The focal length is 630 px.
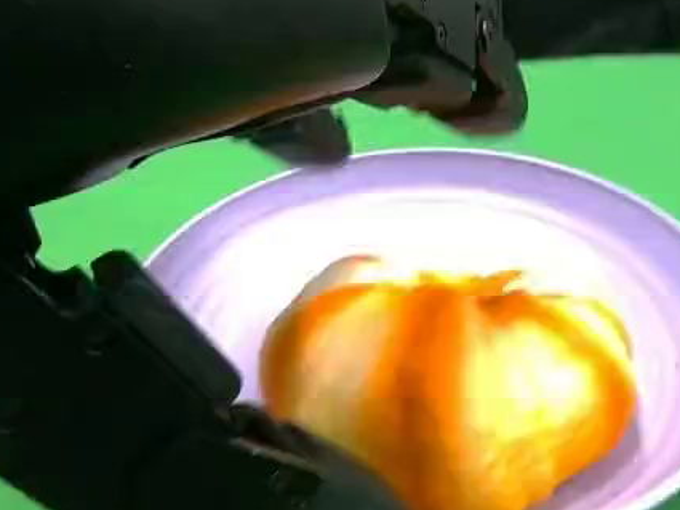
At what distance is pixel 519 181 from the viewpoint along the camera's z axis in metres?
0.274

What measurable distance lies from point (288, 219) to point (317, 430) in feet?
0.440

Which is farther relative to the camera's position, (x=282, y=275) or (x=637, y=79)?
(x=637, y=79)

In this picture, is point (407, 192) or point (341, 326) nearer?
point (341, 326)

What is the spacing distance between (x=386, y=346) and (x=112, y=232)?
194 millimetres

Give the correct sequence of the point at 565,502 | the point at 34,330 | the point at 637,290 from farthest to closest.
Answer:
the point at 637,290
the point at 565,502
the point at 34,330

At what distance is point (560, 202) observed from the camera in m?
0.262

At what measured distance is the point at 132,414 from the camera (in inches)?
3.46

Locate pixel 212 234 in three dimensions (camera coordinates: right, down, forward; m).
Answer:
(-0.049, -0.008, 0.250)

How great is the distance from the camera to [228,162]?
358 millimetres

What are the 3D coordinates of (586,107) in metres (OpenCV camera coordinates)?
(0.156, -0.094, 0.385)

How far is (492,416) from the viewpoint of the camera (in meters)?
0.137

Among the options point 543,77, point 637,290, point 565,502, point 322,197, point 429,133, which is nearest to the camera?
point 565,502

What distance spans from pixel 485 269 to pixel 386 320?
10.2 cm

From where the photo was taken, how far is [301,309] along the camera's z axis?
170mm

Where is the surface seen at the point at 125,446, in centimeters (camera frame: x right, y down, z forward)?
(-2.9, 2.6, 8.8)

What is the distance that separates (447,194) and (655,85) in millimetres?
229

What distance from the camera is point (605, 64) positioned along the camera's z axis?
1.492ft

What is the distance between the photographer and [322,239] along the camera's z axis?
0.868 feet

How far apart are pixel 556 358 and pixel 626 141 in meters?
0.237

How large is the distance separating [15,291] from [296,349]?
8.9cm

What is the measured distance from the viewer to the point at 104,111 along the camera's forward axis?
0.065 m
